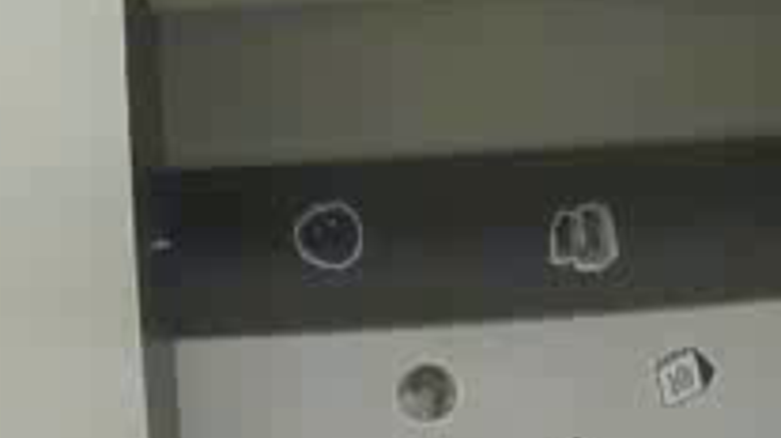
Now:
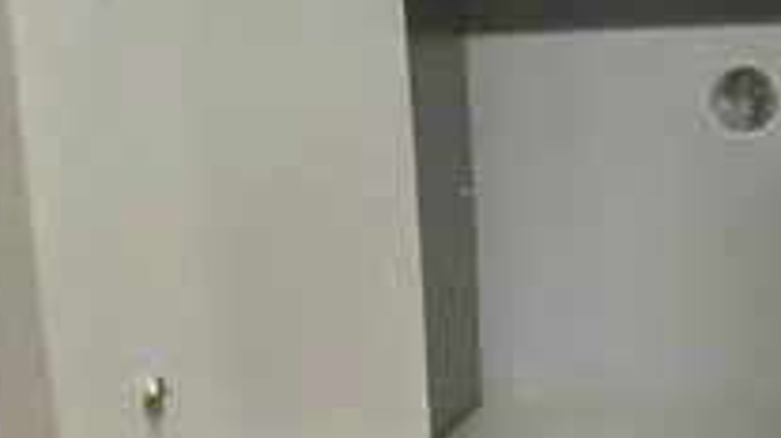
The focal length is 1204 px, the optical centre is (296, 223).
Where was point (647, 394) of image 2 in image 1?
out of view
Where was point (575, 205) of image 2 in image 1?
out of view
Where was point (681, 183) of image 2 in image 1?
out of view
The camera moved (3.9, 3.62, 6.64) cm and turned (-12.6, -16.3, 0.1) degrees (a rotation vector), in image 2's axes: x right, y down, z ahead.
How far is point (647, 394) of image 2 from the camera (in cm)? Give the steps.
Same point in image 1: out of view, so can't triangulate
Depth ≈ 69.3 cm
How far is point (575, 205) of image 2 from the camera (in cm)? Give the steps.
Same point in image 1: out of view, so can't triangulate
Depth ≈ 68.6 cm
